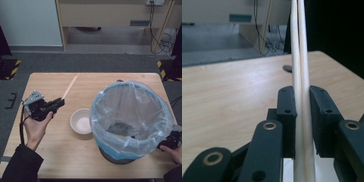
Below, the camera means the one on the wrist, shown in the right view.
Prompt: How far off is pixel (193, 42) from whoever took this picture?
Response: 176.4 centimeters

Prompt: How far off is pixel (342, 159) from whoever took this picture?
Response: 6.9 centimeters

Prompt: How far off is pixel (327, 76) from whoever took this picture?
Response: 56.4 centimeters

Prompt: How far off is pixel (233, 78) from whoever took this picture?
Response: 44.7 centimeters

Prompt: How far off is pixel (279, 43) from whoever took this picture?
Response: 212.8 centimeters

